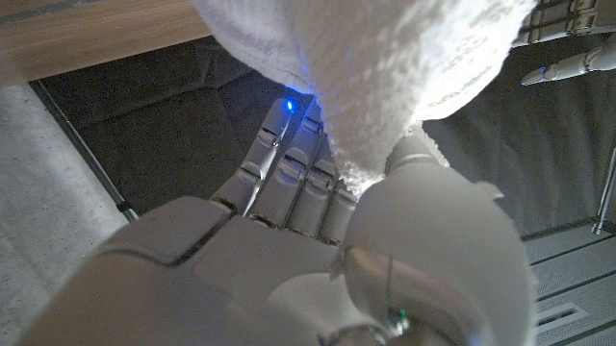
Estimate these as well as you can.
depth from camera for the surface at column 133, row 188
Answer:
About 61.8cm.
Please report the distance between the lens and the surface at column 78, row 138.
Answer:
About 55.7cm.
Looking at this photo, what's the depth of the surface at column 551, row 57?
Answer:
About 61.5cm.
Ranking the surface at column 543, row 110 and the surface at column 207, row 32 by distance from the camera, which comes out farther?
Answer:
The surface at column 543, row 110.
Give me the depth of the surface at column 238, row 143.
Answer:
About 60.5cm.
Work out how far the surface at column 560, row 163 is from the camera's viewpoint.
Answer:
About 71.5cm.
